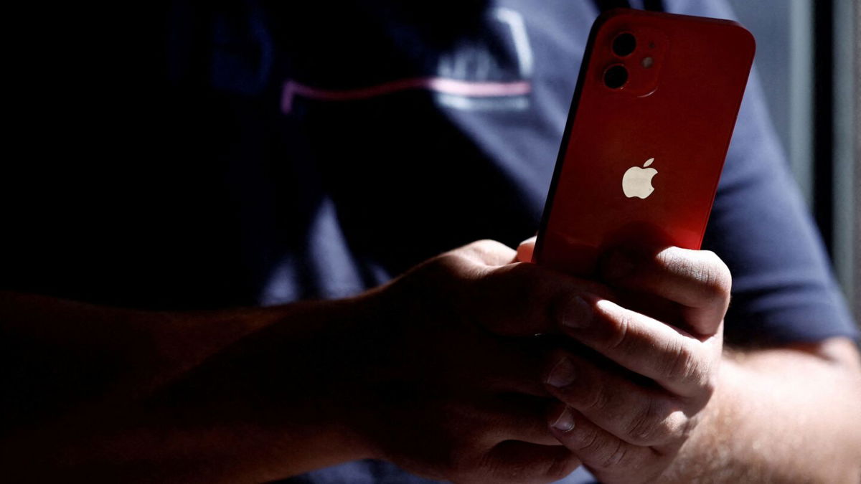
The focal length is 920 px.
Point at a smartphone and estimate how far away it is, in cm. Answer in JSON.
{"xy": [644, 135], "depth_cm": 40.4}
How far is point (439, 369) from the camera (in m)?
0.42
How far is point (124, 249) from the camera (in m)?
0.54
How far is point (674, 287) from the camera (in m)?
0.40
